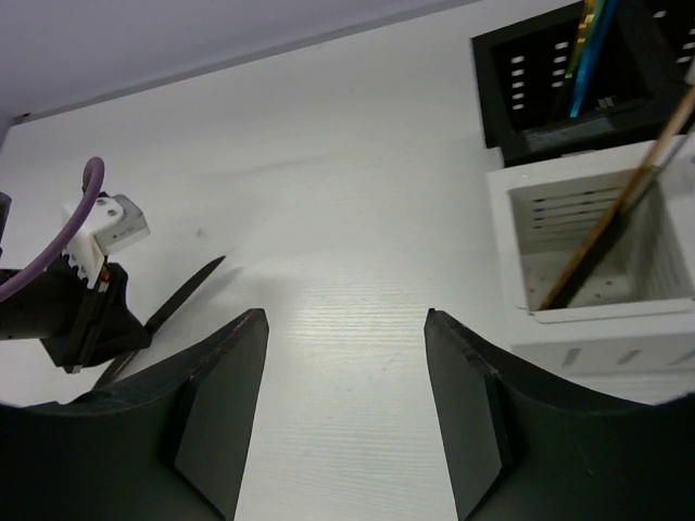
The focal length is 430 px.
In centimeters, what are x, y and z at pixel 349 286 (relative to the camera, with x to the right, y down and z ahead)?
(0.5, 2.6, 40.7)

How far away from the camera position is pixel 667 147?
224 millimetres

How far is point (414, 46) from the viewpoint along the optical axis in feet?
1.597

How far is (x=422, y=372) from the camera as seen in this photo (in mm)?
354

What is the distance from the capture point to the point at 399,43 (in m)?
0.497

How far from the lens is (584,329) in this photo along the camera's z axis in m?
0.207

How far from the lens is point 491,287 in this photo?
14.18 inches

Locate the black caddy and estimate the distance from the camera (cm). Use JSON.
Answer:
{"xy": [491, 87], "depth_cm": 28.0}

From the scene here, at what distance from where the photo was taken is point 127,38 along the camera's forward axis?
60.9 cm

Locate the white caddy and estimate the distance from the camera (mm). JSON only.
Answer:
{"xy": [586, 337], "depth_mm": 206}

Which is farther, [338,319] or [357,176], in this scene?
[357,176]

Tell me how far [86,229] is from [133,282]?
20.1 centimetres

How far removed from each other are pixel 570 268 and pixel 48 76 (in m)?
0.818

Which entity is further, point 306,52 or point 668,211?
point 306,52

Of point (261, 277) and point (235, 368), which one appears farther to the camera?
point (261, 277)

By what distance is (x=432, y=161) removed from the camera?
424 millimetres

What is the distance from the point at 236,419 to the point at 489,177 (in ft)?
0.679

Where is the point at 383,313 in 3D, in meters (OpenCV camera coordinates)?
(0.036, 0.049, 0.385)

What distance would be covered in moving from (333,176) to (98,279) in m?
0.245
